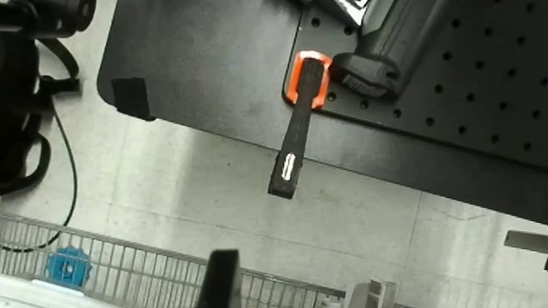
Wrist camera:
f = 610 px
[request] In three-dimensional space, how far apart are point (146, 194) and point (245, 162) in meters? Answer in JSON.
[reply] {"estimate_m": 0.21}
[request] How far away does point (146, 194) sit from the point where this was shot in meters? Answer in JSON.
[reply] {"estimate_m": 1.24}
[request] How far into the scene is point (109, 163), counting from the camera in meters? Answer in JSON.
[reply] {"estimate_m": 1.24}
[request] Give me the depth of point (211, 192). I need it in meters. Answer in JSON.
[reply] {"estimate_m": 1.23}
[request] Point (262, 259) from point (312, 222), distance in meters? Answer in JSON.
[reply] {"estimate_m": 0.13}
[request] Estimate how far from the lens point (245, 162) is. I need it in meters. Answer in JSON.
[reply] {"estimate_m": 1.23}
